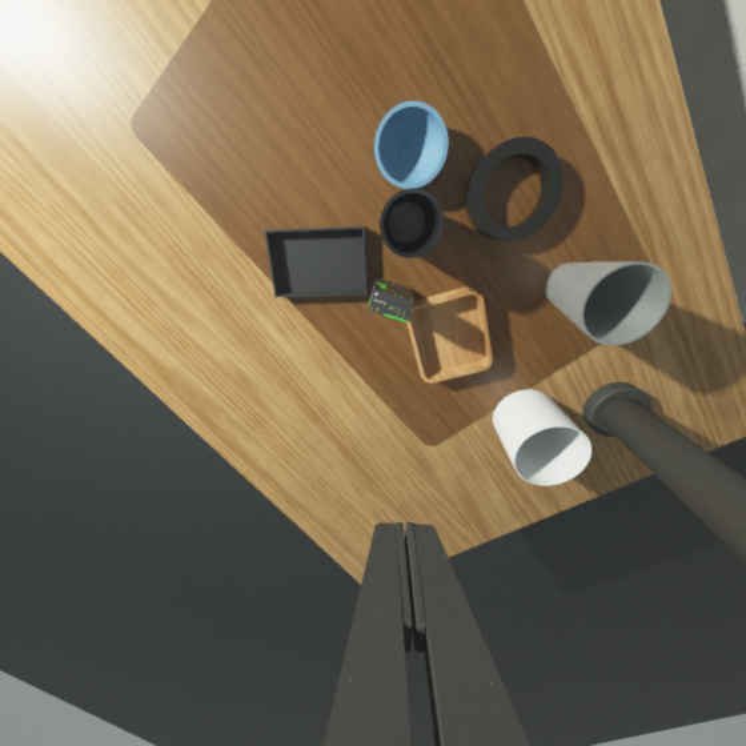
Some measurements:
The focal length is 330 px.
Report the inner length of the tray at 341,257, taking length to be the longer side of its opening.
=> ~4.8 inches
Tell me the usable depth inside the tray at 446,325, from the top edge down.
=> ~0.9 inches
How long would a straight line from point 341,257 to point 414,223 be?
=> ~4.1 inches
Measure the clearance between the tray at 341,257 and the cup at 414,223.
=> ~1.0 inches
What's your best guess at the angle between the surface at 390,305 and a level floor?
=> ~0 degrees
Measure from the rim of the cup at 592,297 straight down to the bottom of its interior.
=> ~4.6 inches
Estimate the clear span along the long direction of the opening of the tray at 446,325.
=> ~4.3 inches
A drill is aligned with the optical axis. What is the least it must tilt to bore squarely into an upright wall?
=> ~65 degrees
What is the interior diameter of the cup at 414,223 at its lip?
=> ~2.2 inches
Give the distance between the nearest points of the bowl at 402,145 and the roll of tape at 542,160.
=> ~1.5 inches
